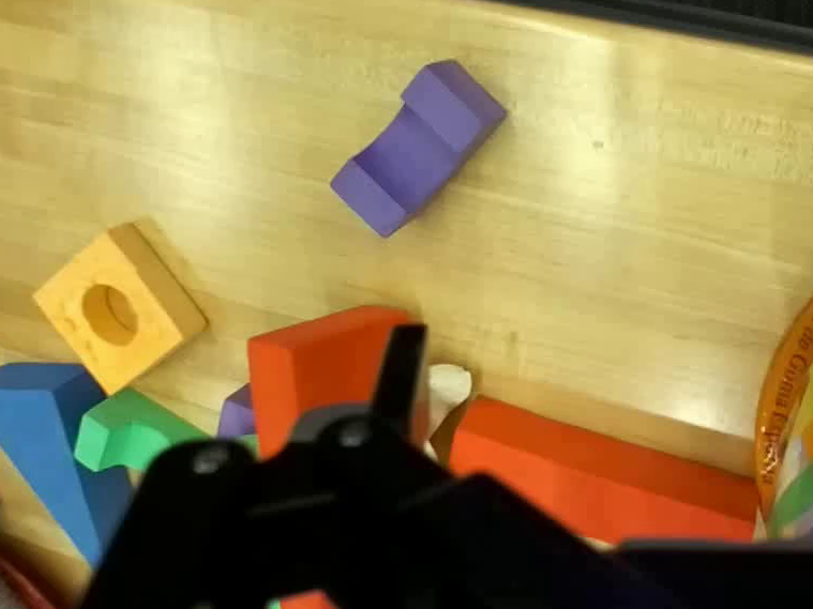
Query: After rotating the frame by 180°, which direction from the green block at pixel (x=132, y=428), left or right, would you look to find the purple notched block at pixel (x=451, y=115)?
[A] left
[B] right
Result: [A]
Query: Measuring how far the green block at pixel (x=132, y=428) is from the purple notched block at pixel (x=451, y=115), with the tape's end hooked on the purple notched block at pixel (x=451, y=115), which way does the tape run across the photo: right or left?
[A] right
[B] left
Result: [B]
